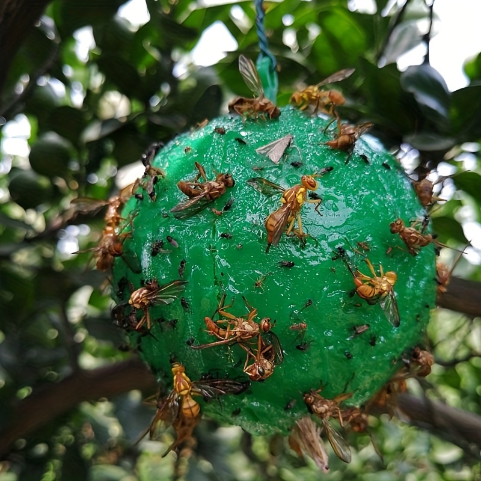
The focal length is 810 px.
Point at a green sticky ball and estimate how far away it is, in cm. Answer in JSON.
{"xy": [279, 269], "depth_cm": 13.3}
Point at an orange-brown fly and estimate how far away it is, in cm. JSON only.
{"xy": [186, 404], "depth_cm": 13.9}
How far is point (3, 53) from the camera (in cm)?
17.4
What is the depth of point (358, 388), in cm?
14.4
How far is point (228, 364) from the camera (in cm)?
13.8
